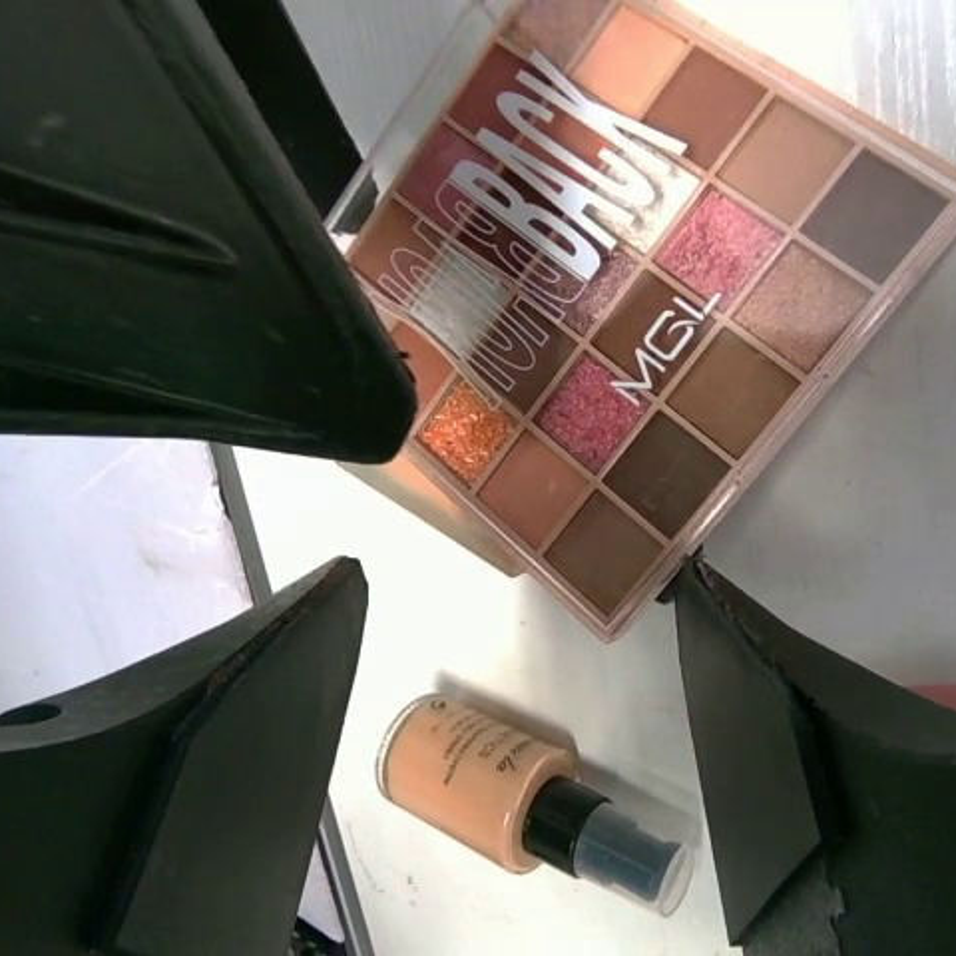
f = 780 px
Input: Moving the multicolour eyeshadow palette which way, right or left, would make it less off-centre in the picture?
Output: left
Input: From the camera's view, is the claim 'the multicolour eyeshadow palette is not left of the beige bottle located at <492, 785>' mistaken?
Output: no
Input: Someone says the beige bottle located at <492, 785> is farther from the camera than the multicolour eyeshadow palette. Are they right?
Output: yes
Input: To make the beige bottle located at <492, 785> as far from the camera as the multicolour eyeshadow palette, which way would the beige bottle located at <492, 785> need to move, toward the camera or away from the camera?
Output: toward the camera
